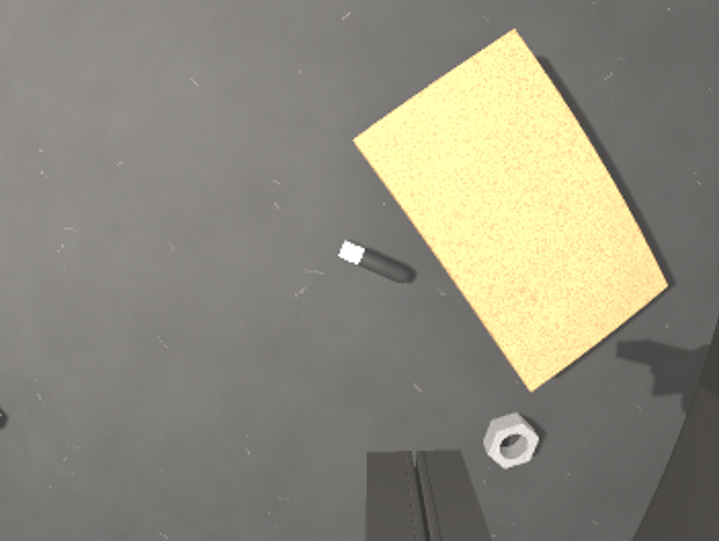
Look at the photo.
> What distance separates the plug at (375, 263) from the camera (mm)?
363 millimeters.
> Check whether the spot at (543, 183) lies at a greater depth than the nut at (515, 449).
No
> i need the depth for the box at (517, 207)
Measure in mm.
The camera is 305 millimeters from the box at (517, 207).
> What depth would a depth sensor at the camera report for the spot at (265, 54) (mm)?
Close to 348 millimeters.
